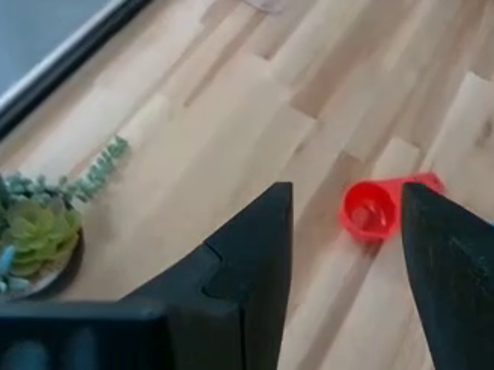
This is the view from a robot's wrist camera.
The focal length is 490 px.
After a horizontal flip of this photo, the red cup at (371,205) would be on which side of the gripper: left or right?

Left

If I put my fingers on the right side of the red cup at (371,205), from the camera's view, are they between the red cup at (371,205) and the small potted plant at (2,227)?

No

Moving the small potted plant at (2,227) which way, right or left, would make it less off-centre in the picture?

Right

